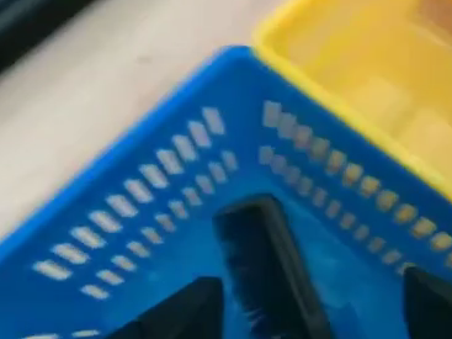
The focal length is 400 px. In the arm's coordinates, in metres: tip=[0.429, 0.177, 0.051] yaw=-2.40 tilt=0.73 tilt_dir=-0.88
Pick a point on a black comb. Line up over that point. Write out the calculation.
Black comb: pixel (271, 300)
Spot straight below the gripper: (299, 303)
Gap right in the image ≈ -0.010 m
Gap up in the image ≈ 0.002 m
Image right, in the arm's axes = (cos(yaw), sin(yaw)) = (cos(-2.40), sin(-2.40)) = (-0.737, -0.675)
Image up, in the arm's axes = (-sin(yaw), cos(yaw)) = (0.675, -0.737)
Move = gap right × image right + gap up × image up = -0.010 × (-0.737, -0.675) + 0.002 × (0.675, -0.737) = (0.009, 0.005) m
New position = tip + move = (0.429, 0.177) + (0.009, 0.005) = (0.438, 0.182) m
Length of the move = √(0.009² + 0.005²) = 0.010 m
Lined up before the move (within 0.02 m)? 0.010 < 0.02, so yes
